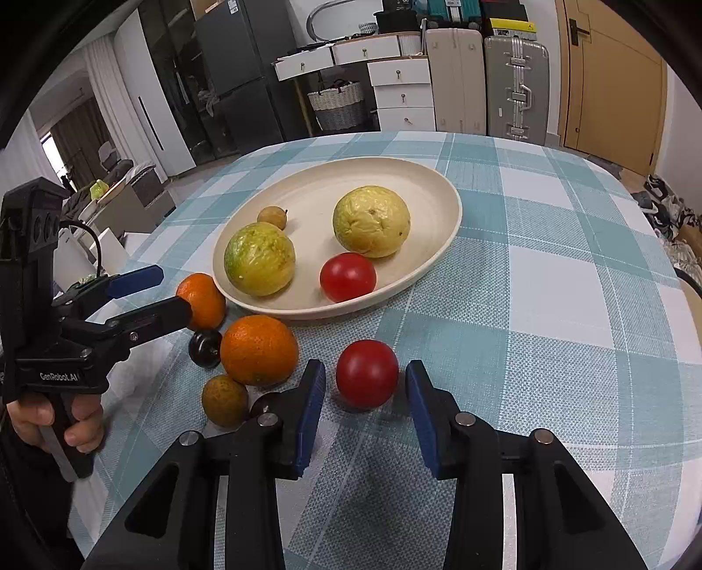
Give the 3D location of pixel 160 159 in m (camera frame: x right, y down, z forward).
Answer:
(-2.432, -1.724, 2.169)

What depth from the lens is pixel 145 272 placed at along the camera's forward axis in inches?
7.12

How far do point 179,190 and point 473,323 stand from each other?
2995mm

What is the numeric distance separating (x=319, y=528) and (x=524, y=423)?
0.11 metres

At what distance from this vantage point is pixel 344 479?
0.343 feet

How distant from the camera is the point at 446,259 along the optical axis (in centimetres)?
17.8

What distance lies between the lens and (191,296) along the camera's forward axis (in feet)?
0.49

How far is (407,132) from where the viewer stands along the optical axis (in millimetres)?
368

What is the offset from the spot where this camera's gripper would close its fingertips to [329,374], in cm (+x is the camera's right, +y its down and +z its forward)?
(-2.0, 0.2, 1.2)

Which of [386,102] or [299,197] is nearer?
[299,197]

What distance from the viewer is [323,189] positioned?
0.844ft

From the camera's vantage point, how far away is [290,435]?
7.1cm

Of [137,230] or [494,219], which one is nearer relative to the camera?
[494,219]

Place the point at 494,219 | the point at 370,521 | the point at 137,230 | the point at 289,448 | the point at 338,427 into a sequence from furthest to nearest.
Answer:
the point at 137,230
the point at 494,219
the point at 338,427
the point at 370,521
the point at 289,448

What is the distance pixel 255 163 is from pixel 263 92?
1599 mm

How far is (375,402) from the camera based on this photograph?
0.11m

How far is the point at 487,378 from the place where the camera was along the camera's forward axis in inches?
4.82

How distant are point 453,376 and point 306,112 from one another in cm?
205.2

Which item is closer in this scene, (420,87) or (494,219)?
(494,219)

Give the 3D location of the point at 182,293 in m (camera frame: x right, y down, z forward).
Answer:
(-0.121, -0.007, 0.149)

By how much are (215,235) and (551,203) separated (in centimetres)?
35.8

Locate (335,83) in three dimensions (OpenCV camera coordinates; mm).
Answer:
(-206, -1596, 1459)

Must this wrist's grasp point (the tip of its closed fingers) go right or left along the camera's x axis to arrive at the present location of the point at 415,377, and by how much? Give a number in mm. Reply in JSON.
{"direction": "right", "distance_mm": 20}

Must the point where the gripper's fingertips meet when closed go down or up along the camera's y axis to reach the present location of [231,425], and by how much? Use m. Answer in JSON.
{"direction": "down", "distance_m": 0.026}

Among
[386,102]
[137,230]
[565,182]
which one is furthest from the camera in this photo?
[386,102]

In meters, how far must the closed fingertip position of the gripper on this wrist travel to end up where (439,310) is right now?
0.06

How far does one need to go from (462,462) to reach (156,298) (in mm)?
297
